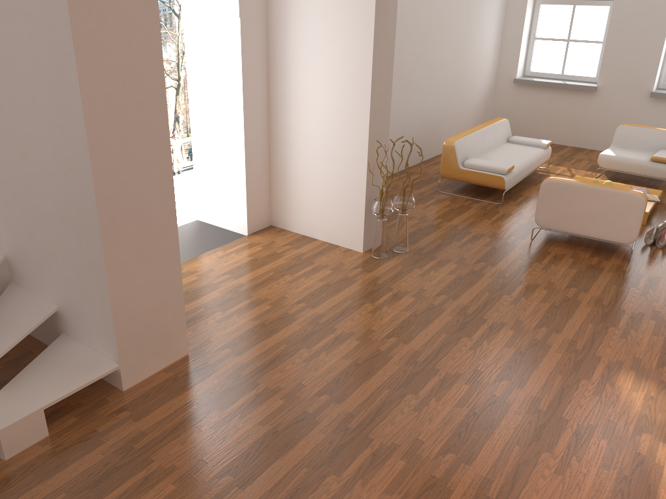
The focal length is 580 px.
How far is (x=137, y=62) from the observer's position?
9.58 ft

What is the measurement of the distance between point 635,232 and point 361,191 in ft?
8.18

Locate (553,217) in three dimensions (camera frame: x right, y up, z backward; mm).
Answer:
(2110, 301, -5512)

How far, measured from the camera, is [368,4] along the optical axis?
14.9 feet

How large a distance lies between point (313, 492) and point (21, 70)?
256cm

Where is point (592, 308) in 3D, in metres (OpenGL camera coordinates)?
(2.01, -0.46, -4.47)

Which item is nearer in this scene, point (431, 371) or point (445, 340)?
point (431, 371)

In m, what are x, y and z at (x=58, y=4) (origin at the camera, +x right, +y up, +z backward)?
(-1.23, 1.10, -2.59)

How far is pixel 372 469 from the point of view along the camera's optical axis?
113 inches

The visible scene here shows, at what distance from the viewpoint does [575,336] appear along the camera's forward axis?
13.4 ft

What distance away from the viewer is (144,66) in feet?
9.71

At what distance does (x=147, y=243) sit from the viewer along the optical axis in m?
3.26

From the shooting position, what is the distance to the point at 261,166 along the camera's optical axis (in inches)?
220

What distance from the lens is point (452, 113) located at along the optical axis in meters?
8.92

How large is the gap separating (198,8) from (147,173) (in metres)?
2.62

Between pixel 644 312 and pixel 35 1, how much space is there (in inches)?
177

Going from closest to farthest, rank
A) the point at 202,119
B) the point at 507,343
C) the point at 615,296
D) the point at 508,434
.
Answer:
1. the point at 508,434
2. the point at 507,343
3. the point at 615,296
4. the point at 202,119

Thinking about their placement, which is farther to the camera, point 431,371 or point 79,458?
point 431,371

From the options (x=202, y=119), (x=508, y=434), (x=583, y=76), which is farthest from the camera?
(x=583, y=76)

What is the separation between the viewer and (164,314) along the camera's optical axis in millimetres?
3509

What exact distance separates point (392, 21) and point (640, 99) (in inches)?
232

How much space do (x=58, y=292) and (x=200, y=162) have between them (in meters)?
2.55
